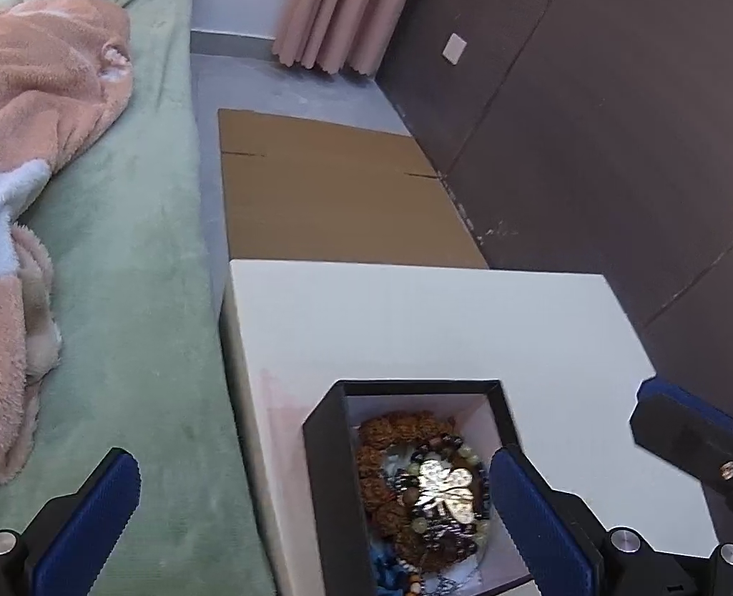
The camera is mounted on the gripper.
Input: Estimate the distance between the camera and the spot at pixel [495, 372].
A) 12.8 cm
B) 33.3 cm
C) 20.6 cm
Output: B)
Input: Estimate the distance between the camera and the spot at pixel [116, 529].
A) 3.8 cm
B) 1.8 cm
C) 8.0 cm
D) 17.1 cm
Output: C)
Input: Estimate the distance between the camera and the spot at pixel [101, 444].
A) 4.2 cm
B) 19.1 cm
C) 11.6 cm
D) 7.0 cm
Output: B)
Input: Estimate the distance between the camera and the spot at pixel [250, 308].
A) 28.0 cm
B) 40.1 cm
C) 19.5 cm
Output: A)
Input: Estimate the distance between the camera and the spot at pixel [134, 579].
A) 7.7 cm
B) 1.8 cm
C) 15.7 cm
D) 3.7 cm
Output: C)
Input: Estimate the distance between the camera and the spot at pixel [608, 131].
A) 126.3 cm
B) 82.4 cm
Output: B)
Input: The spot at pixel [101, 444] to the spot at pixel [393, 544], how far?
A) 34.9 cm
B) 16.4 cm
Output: B)
